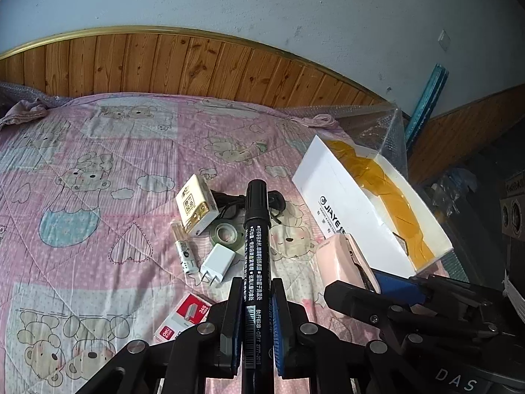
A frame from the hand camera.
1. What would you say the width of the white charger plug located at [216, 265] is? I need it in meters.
0.032 m.
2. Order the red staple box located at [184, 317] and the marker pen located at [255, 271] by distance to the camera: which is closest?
The marker pen.
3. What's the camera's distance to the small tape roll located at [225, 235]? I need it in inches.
13.3 in.
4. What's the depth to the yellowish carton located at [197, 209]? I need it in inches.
11.9 in.
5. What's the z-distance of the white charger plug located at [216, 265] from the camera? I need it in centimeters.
28.2 cm.
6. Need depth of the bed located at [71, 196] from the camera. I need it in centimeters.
28.2 cm.
